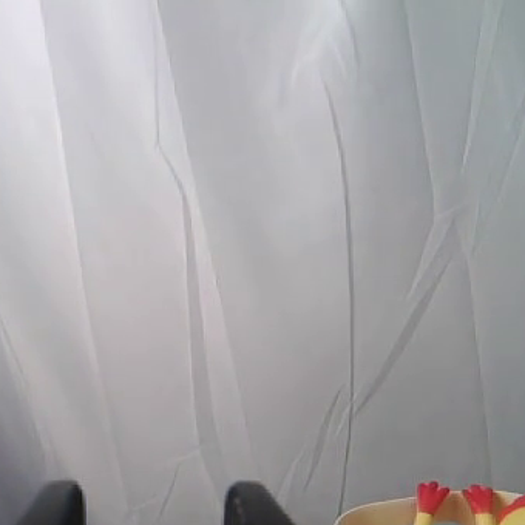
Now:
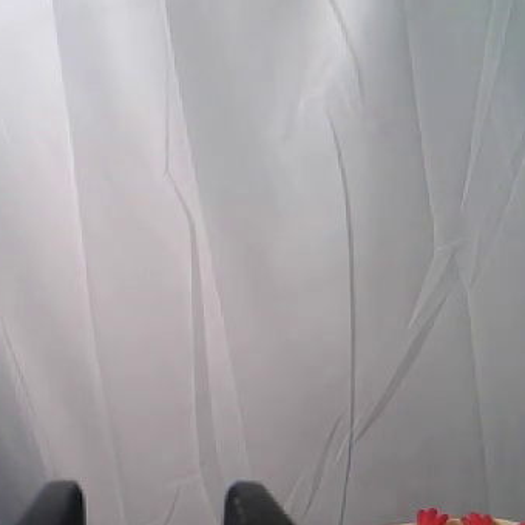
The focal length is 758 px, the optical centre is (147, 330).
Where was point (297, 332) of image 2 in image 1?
[294, 306]
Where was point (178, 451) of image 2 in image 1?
[176, 428]
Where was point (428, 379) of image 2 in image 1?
[428, 349]
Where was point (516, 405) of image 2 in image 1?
[518, 373]
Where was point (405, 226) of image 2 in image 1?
[403, 194]
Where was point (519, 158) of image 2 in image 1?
[520, 120]
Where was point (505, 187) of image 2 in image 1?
[506, 151]
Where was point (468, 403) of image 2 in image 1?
[469, 373]
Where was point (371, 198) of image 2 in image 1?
[368, 166]
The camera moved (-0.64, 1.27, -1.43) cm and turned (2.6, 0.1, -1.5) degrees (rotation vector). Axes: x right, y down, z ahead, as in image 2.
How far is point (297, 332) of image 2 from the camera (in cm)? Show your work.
Same point in image 1: (294, 306)
Lens distortion: small
Without the rotation = (294, 306) rotated by (-2.6, -0.1, 1.5) degrees = (293, 344)
Parallax in y = 344 - 332 = 12 px
Pixels from centre = 344 - 330 = 14 px
Depth = (focal length * move down - pixels from centre * move ahead) / parallax = (758 * 1.27 - 14 * (-1.43)) / 12 = (962.66 - (-20.02)) / 12 = 982.68 / 12 = 81.9 cm
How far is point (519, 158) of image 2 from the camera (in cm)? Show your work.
Same point in image 1: (520, 120)
Lens distortion: small
Without the rotation = (520, 120) rotated by (-2.6, -0.1, 1.5) degrees = (519, 166)
Parallax in y = 166 - 158 = 8 px, too small to triangulate
Depth: about 76.7 cm
